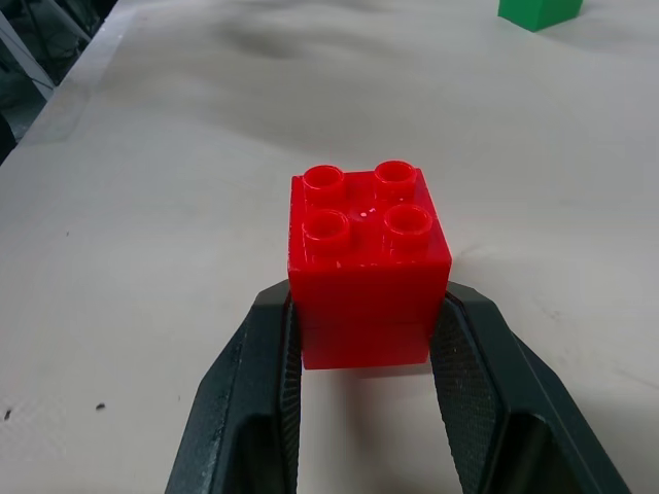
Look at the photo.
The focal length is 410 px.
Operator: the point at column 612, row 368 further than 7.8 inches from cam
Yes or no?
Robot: no
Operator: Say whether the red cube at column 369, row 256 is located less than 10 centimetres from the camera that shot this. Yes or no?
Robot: yes
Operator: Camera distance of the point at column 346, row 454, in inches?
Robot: 3.7 inches
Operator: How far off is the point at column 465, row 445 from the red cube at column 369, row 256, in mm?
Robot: 37 millimetres
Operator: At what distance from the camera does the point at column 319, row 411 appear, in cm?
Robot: 10.1 centimetres
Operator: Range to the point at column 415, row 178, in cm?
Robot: 8.8 centimetres
